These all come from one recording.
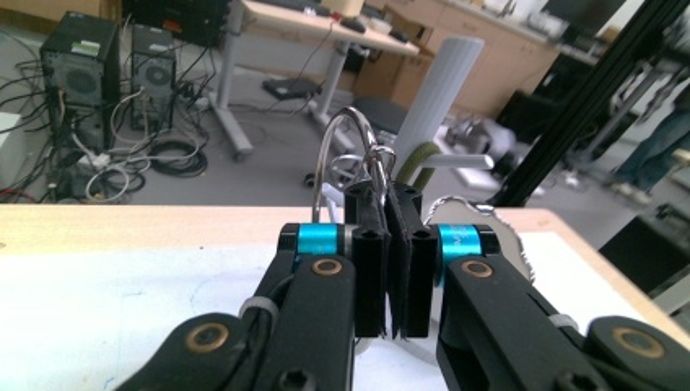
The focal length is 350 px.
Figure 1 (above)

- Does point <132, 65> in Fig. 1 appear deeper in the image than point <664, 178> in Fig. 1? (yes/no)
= no
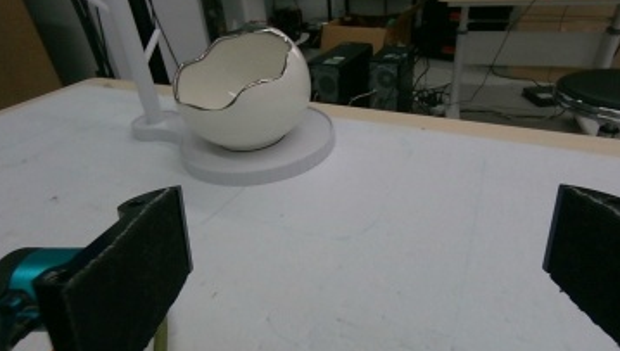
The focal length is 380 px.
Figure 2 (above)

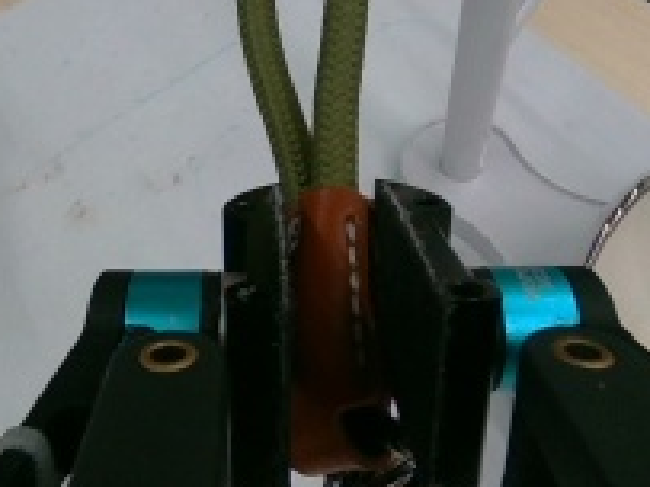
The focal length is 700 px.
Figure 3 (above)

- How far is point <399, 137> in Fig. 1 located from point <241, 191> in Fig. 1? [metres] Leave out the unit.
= 1.30
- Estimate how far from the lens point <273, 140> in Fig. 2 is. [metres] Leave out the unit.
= 0.38
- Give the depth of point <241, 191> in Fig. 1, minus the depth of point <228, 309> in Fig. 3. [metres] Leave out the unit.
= 1.36
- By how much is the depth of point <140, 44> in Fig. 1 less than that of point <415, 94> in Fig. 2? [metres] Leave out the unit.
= 0.63
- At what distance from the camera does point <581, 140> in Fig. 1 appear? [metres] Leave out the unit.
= 3.25
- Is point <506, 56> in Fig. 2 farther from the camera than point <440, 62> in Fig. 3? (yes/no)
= yes
